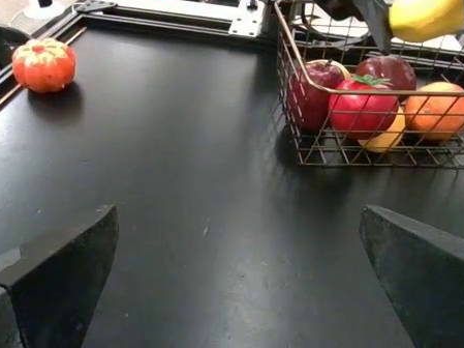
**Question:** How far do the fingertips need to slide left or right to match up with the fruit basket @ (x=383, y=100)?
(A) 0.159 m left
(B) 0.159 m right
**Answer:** B

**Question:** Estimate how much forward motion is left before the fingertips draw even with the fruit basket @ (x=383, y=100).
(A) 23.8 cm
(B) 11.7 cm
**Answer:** A

